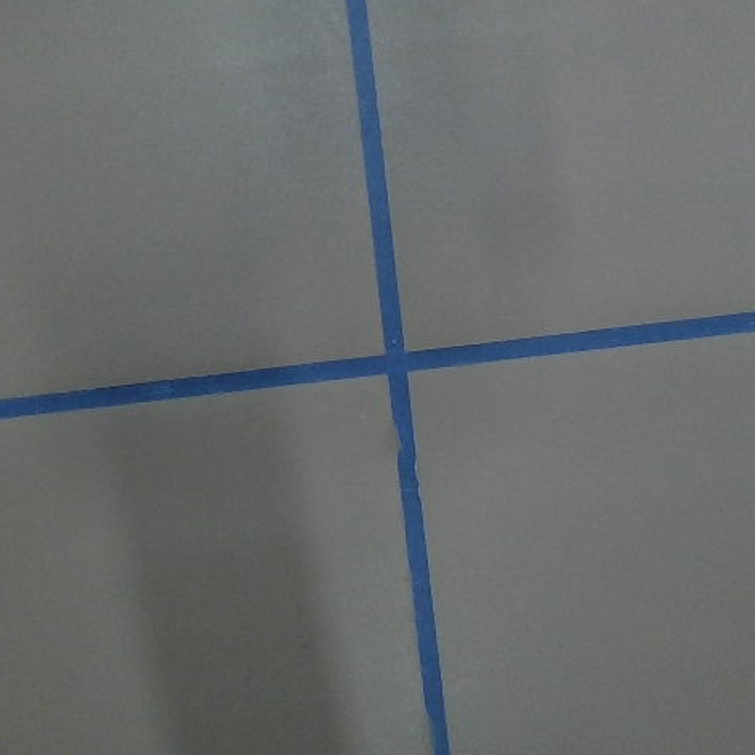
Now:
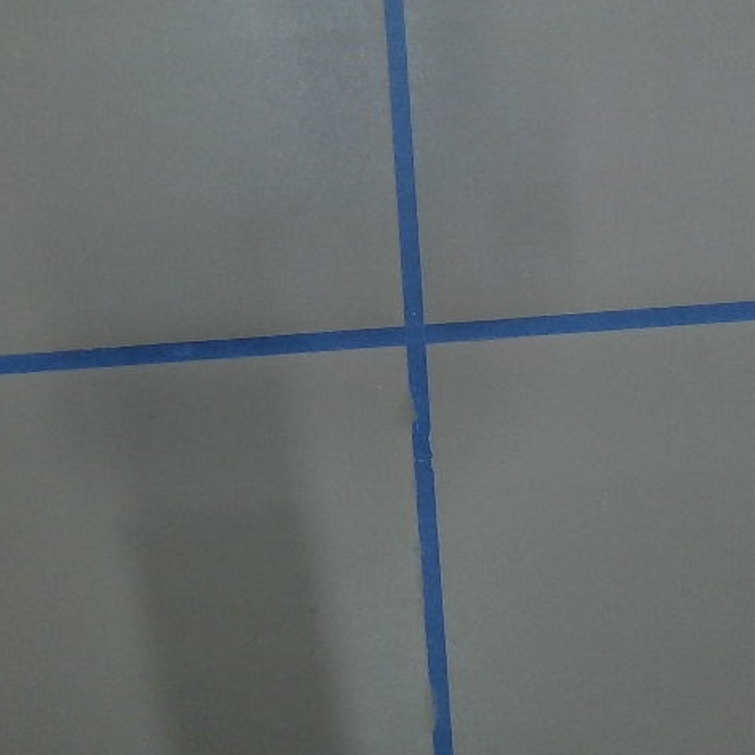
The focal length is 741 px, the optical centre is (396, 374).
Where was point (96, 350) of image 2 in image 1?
[75, 393]
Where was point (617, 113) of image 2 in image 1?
[592, 127]
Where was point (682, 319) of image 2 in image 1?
[666, 335]
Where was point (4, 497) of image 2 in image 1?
out of view
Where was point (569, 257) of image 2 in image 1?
[549, 277]
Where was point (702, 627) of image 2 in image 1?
[699, 644]
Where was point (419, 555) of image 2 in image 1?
[410, 585]
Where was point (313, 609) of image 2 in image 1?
[306, 644]
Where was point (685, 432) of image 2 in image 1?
[674, 449]
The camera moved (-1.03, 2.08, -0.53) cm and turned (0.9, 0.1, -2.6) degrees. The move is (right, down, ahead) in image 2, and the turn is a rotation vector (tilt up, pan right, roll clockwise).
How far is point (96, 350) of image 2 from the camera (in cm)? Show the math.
In image 1: (75, 393)
Lens distortion: small
Corrected for the turn = (75, 393) rotated by (-0.9, -0.1, 2.6) degrees = (73, 390)
Shift in y = 390 - 350 = 40 px
Pixels from centre = 390 - 374 = 16 px
Depth = (focal length * move down - pixels from centre * move ahead) / shift = (741 * 2.08 - 16 * (-0.53)) / 40 = (1541.28 - (-8.48)) / 40 = 1549.76 / 40 = 38.7 cm
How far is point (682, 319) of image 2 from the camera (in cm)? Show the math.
In image 1: (666, 335)
Lens distortion: small
Corrected for the turn = (666, 335) rotated by (-0.9, -0.1, 2.6) degrees = (666, 359)
Shift in y = 359 - 319 = 40 px
Pixels from centre = 359 - 374 = -15 px
Depth = (focal length * move down - pixels from centre * move ahead) / shift = (741 * 2.08 - (-15) * (-0.53)) / 40 = (1541.28 - 7.95) / 40 = 1533.33 / 40 = 38.3 cm
